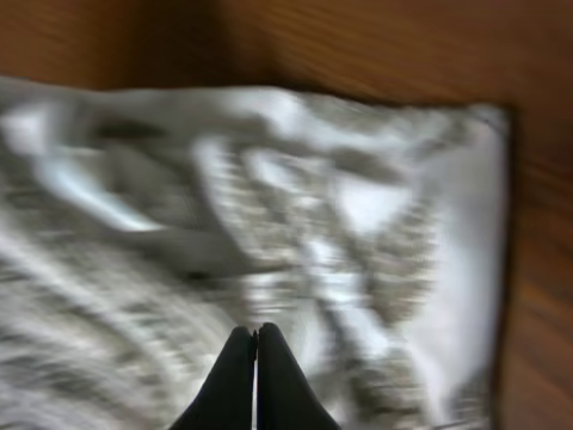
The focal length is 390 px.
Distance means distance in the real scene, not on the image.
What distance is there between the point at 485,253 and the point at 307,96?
0.391 feet

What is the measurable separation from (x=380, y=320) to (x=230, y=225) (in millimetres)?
92

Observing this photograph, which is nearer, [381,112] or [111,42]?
[381,112]

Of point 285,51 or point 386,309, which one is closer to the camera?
point 386,309

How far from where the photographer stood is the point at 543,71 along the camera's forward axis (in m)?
0.17

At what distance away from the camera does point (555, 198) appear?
169 mm

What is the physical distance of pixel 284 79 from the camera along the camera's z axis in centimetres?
22.7

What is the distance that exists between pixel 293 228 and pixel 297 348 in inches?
2.44

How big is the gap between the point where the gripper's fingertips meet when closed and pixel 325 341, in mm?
113

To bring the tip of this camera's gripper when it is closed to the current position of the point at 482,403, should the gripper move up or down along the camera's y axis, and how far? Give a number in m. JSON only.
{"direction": "down", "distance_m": 0.048}

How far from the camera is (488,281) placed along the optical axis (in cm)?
17.7

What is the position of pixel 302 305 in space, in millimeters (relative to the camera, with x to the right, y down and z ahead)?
(8, 47, 205)

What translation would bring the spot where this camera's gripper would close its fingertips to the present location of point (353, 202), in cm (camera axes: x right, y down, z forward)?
(4.2, -4.1, 10.5)

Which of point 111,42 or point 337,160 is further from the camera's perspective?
point 111,42

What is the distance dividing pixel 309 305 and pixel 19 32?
392 millimetres

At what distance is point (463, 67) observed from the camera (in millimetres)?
186

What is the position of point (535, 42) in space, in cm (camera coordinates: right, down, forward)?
(10.7, -7.4, 17.4)

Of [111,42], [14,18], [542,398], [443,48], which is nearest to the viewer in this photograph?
[542,398]

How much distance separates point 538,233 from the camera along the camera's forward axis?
17.0 centimetres

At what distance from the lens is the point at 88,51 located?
310mm

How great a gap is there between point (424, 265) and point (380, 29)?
0.12 metres

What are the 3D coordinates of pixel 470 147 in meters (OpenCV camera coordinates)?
(0.083, -0.031, 0.182)

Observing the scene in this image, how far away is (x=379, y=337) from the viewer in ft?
0.63

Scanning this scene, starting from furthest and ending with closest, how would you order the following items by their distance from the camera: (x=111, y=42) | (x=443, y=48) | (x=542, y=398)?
(x=111, y=42), (x=443, y=48), (x=542, y=398)

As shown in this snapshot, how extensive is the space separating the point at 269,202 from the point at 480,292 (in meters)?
0.11

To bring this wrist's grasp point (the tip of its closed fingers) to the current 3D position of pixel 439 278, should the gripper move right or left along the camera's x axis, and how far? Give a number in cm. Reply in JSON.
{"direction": "right", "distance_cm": 7.8}

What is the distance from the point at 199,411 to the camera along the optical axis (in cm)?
5.7
